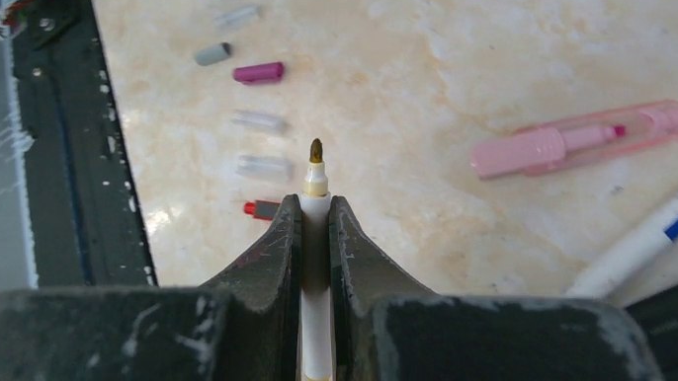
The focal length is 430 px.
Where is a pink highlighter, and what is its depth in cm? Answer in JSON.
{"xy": [567, 143], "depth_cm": 22.9}
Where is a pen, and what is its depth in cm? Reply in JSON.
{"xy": [649, 238], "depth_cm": 20.3}
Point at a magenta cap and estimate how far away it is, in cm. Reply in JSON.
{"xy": [268, 72], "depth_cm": 32.2}
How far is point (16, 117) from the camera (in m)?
0.441
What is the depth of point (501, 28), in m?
0.271
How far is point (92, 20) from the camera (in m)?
0.440
